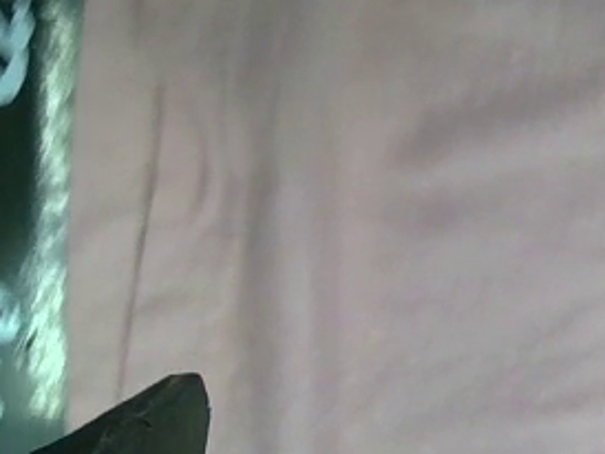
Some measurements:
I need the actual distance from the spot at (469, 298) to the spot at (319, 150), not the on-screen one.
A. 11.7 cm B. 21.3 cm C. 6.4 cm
C

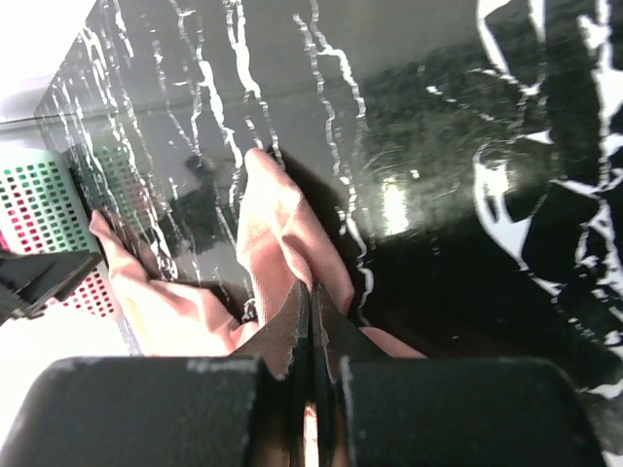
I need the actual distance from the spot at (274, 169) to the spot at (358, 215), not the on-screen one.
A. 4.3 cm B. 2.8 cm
A

